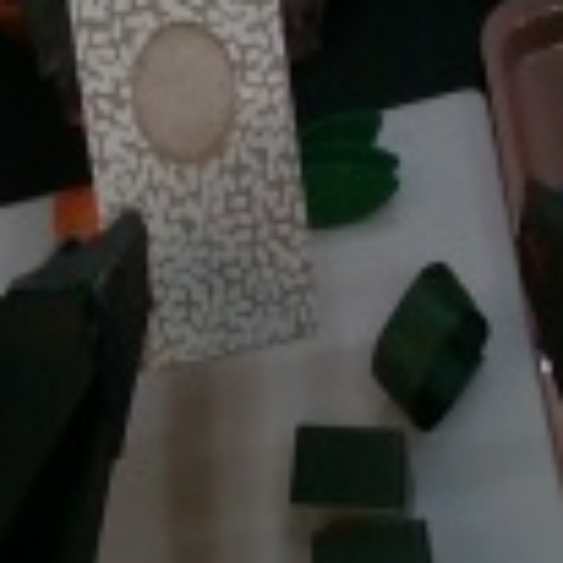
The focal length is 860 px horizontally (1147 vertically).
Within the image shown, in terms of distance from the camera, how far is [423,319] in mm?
294

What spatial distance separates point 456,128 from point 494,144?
1.7cm

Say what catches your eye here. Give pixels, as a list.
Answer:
- flat white speckled slab (183, 95)

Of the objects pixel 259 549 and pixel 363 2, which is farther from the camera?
pixel 363 2

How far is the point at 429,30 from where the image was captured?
0.390m

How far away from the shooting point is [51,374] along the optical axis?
10.0 centimetres

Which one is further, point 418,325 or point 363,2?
point 363,2

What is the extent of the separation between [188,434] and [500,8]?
0.630 feet

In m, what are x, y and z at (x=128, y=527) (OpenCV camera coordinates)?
(-0.056, 0.066, 0.325)

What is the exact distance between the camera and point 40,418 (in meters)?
0.097

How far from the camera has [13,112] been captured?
16.73 inches

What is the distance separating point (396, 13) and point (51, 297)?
0.314 meters

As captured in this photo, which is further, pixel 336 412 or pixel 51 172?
pixel 51 172

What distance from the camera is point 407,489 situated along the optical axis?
0.285 m

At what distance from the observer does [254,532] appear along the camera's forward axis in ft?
1.035

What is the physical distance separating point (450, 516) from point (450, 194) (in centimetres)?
10.0

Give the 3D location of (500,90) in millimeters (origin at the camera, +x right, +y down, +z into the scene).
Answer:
(92, -61, 358)

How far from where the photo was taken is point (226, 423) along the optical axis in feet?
1.095
